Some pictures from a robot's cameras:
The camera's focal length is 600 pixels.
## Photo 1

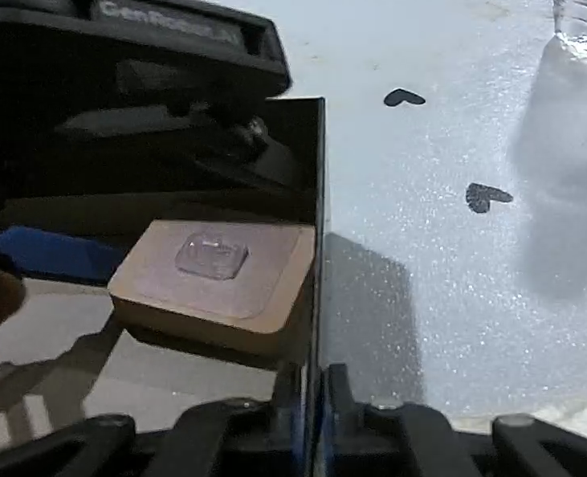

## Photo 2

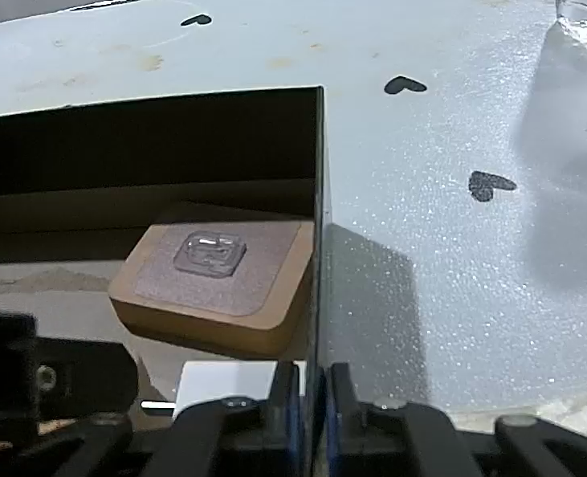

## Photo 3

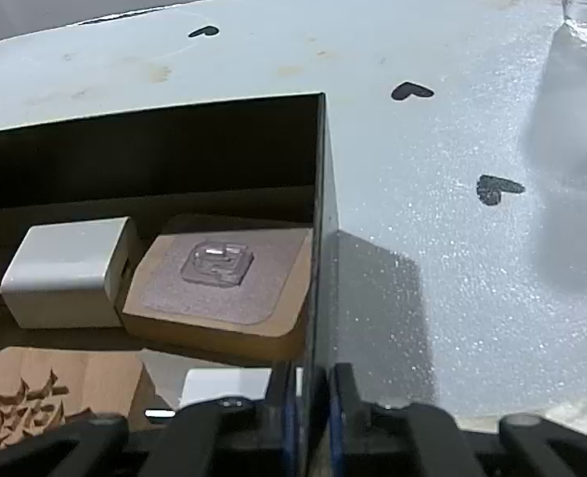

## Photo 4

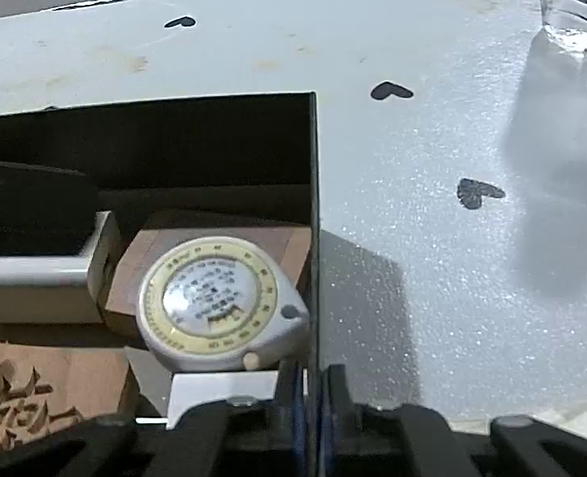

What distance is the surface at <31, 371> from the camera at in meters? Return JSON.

{"value_m": 0.188}

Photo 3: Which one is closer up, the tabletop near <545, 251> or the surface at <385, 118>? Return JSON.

{"value": "tabletop near <545, 251>"}

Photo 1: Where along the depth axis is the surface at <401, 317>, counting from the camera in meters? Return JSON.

{"value_m": 0.233}

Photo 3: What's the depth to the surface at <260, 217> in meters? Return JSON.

{"value_m": 0.260}

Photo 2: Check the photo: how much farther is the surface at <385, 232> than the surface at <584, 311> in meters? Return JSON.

{"value_m": 0.047}

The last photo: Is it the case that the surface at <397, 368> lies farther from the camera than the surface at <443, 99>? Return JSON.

{"value": false}

